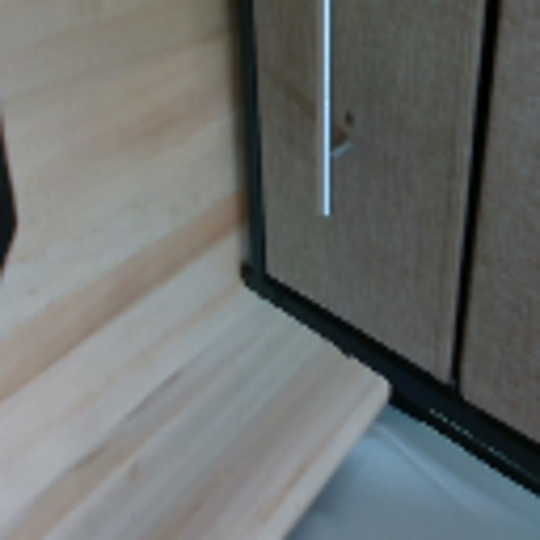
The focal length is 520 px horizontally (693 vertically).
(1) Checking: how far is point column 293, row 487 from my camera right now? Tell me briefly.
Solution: Roughly 71 centimetres.
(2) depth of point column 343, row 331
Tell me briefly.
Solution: Depth: 49 centimetres.
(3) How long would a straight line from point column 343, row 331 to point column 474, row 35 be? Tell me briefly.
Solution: Close to 22 centimetres.
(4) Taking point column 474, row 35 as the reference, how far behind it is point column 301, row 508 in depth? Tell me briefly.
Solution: By about 39 centimetres.
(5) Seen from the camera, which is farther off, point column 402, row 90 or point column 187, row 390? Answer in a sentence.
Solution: Point column 187, row 390 sits farther back.
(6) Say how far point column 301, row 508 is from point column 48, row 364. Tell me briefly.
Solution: Around 44 centimetres, point to point.
